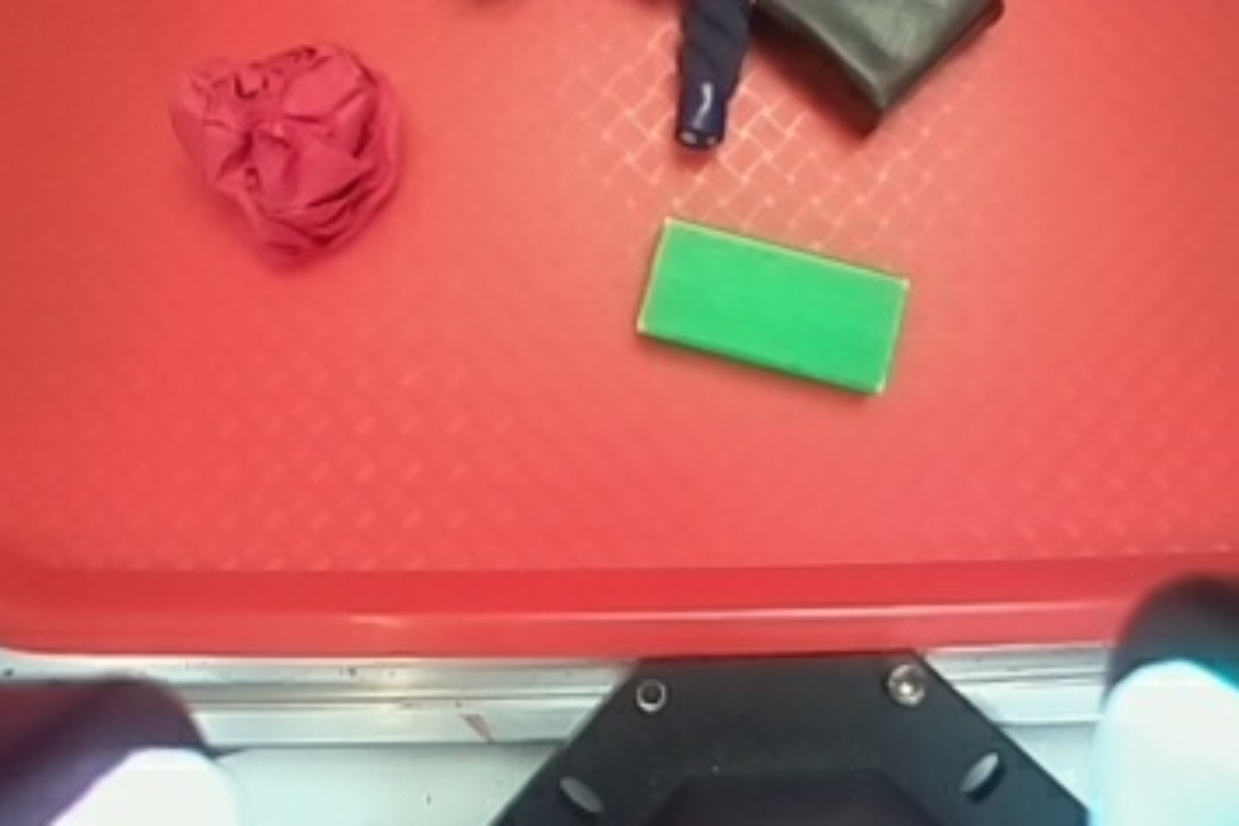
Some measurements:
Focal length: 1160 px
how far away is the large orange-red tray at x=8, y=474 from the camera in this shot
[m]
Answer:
0.275 m
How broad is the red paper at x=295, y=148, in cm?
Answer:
4.5 cm
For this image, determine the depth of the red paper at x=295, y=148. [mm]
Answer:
259 mm
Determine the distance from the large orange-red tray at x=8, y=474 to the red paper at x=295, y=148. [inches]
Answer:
4.3 in
